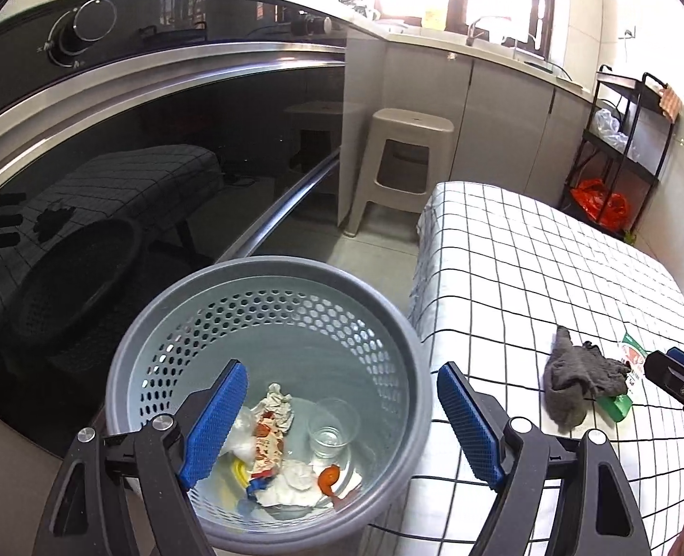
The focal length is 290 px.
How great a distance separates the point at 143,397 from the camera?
0.668 ft

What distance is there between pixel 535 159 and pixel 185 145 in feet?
4.140

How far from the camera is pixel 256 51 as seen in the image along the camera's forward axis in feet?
1.010

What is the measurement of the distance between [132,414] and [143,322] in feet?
0.273

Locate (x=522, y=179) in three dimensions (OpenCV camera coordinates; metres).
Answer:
(0.784, -0.434, 1.048)

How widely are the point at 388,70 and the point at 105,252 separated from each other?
118.9 centimetres

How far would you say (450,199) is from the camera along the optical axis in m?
0.469

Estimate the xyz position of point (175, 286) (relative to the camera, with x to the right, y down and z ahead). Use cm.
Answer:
(-16.3, 0.7, 25.3)

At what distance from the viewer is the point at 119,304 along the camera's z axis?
0.247m

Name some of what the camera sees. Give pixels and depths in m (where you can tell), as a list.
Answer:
- beige stool [404, 158]: 0.889 m
- printed wrapper [266, 445]: 0.331 m
- clear plastic cup [333, 426]
- grey perforated bin [266, 277]: 0.299 m

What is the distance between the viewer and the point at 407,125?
820 millimetres

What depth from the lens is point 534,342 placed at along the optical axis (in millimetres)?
253

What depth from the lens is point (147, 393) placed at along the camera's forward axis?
0.212m

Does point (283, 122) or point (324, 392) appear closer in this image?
point (324, 392)

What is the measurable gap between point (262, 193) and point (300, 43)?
0.960 ft

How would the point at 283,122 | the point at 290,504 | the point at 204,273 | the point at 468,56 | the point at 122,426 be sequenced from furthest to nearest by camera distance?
the point at 468,56
the point at 283,122
the point at 290,504
the point at 204,273
the point at 122,426

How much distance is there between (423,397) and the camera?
0.622 ft

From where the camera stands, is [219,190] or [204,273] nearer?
[204,273]
